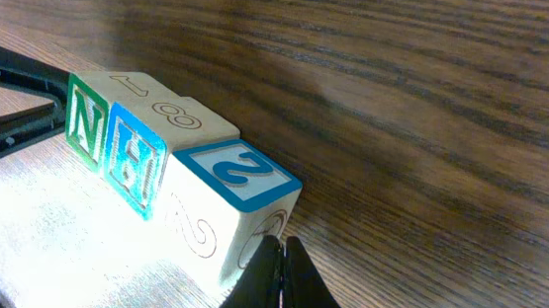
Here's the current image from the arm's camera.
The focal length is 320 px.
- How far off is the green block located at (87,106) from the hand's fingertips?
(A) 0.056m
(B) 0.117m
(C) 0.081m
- C
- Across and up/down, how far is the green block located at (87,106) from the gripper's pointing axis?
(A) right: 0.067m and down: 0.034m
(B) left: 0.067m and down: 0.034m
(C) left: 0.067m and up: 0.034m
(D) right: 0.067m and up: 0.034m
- C
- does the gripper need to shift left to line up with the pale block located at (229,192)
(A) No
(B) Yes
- B
